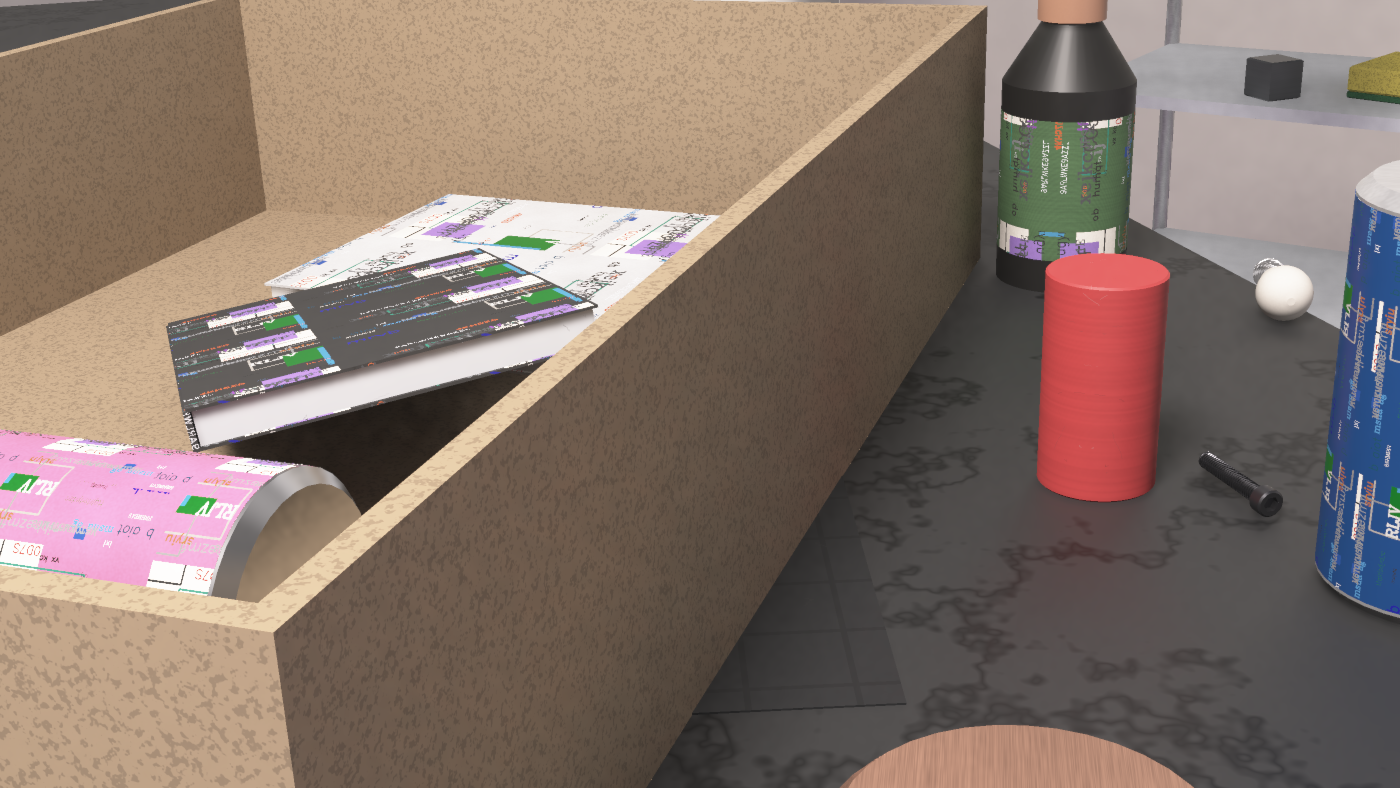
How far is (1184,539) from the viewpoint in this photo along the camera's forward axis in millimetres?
534

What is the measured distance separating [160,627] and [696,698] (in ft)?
0.70

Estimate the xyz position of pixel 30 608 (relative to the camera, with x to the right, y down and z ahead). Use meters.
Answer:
(-0.104, 0.033, 0.265)

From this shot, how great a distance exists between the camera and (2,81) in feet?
2.41

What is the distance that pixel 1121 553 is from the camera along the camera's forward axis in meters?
0.53

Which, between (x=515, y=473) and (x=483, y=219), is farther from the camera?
(x=483, y=219)

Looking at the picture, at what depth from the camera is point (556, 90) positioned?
853 mm

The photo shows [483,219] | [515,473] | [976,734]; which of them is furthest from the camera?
[483,219]

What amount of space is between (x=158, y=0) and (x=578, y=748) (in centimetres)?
155.2

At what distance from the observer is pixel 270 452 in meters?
0.61

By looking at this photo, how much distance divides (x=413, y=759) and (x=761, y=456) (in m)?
0.21

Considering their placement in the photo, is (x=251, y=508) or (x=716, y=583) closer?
(x=251, y=508)

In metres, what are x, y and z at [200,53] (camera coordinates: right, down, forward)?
(-0.255, -0.174, 0.866)

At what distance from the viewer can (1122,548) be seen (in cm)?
52.9

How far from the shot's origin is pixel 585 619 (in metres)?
0.37

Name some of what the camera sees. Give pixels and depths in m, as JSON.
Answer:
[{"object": "cylinder", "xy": [1101, 376], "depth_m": 0.544}, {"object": "bulb", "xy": [1282, 290], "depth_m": 0.708}]

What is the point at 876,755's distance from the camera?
428 mm

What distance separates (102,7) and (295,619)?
1612 millimetres
